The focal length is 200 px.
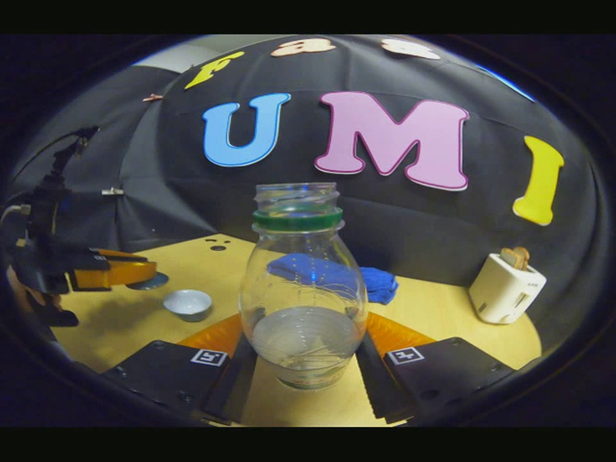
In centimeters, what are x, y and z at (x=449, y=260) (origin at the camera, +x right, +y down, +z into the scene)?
(43.5, 8.9, 46.2)

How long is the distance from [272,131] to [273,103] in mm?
109

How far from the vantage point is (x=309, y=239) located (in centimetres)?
8.1

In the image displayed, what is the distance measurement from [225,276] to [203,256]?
17.2 cm

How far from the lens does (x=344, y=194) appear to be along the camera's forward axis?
49.4 centimetres

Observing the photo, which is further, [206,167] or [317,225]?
[206,167]

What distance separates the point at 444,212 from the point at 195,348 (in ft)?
1.839

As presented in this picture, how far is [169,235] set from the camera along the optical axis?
677 mm

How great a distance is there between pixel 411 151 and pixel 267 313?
48.4cm

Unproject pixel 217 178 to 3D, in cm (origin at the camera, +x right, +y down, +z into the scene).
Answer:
(-30.7, -21.2, 58.8)

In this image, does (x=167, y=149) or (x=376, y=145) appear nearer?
(x=376, y=145)

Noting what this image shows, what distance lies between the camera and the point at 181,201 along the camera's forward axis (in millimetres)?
638

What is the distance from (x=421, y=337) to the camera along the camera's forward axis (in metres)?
0.080

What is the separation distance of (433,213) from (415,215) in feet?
0.178

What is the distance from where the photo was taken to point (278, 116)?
43.8cm

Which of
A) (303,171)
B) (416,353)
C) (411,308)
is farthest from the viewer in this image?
(303,171)

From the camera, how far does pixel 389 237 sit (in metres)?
0.509

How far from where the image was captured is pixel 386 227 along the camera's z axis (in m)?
0.498

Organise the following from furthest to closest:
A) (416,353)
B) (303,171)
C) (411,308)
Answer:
1. (303,171)
2. (411,308)
3. (416,353)

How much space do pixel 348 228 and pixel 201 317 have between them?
44.0 centimetres

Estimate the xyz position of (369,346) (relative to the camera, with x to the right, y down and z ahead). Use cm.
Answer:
(3.5, 7.1, 8.4)

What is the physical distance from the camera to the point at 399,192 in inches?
17.34

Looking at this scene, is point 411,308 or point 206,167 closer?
point 411,308
